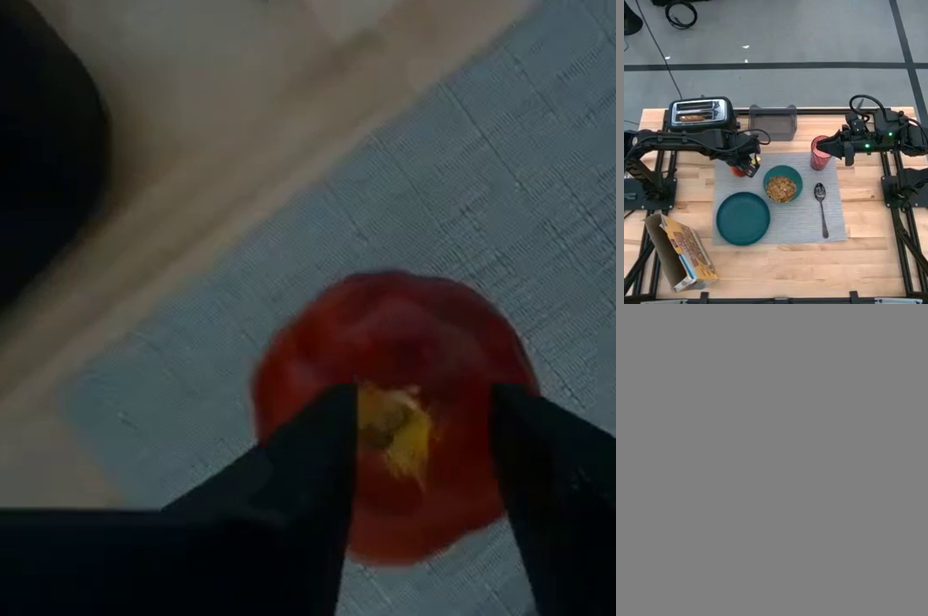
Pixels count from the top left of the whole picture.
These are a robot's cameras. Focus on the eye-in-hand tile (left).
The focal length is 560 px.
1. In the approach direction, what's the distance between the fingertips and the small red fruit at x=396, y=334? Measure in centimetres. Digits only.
1.6
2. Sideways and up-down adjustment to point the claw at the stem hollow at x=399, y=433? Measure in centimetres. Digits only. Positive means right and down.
(-0.6, +0.8)
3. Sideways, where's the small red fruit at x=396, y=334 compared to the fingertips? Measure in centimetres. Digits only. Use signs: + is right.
-0.7
